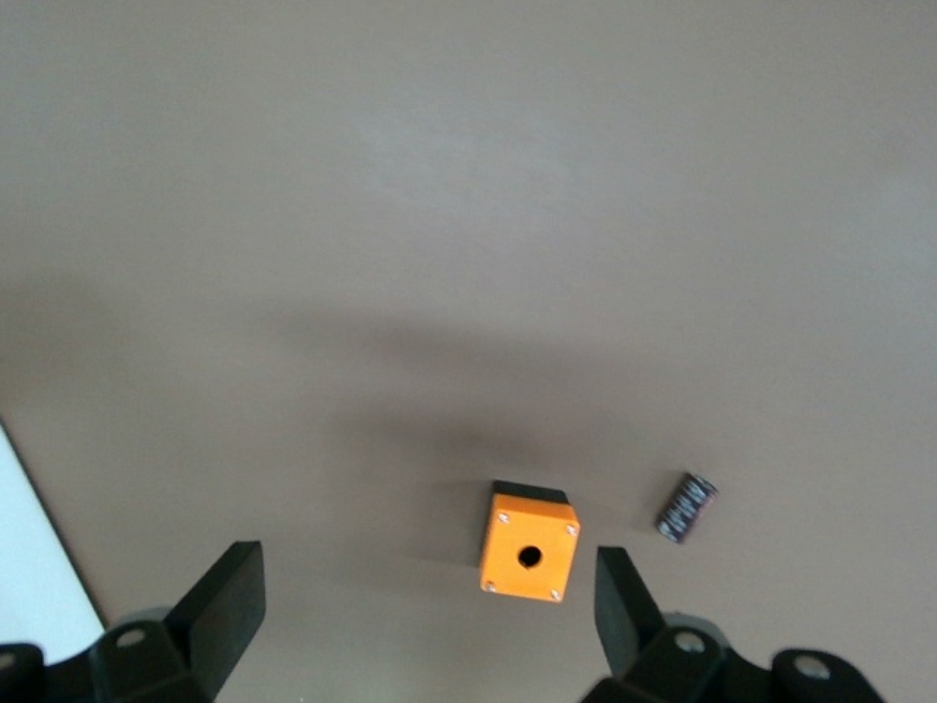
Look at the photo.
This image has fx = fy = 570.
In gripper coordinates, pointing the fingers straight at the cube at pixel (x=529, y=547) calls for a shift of 6.4 cm to the right and 14.8 cm down.
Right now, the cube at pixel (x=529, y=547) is 35.7 cm from the gripper tips.
